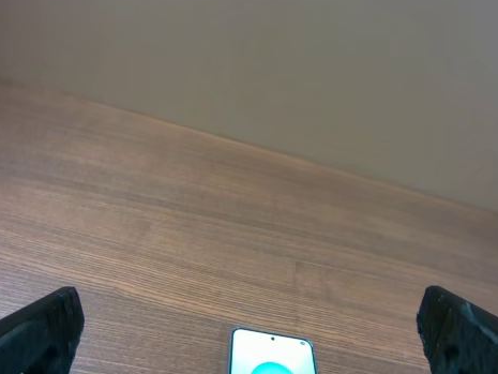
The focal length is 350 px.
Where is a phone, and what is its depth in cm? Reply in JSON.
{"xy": [266, 353], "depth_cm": 27.2}
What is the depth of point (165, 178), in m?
0.46
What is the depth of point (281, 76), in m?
0.57
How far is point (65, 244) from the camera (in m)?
0.32
